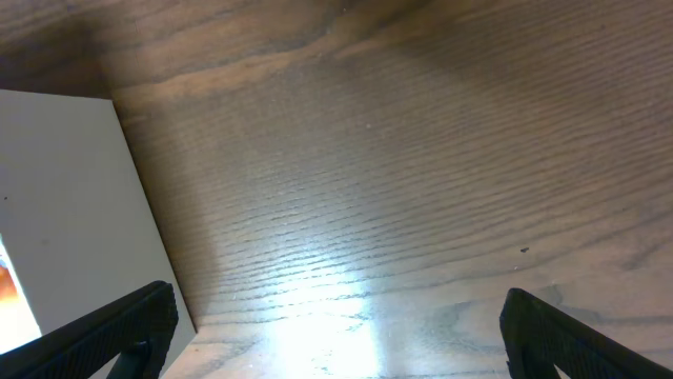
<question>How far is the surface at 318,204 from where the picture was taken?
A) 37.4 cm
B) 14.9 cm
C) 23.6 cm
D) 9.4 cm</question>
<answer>C) 23.6 cm</answer>
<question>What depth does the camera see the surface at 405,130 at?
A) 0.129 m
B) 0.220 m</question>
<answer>B) 0.220 m</answer>
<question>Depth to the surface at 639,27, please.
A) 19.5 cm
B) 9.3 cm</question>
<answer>A) 19.5 cm</answer>
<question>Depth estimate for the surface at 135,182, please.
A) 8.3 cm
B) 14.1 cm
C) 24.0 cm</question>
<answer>C) 24.0 cm</answer>
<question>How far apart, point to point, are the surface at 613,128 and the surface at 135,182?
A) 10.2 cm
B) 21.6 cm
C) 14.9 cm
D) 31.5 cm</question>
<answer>D) 31.5 cm</answer>
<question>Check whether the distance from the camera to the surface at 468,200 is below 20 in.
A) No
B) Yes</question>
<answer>B) Yes</answer>
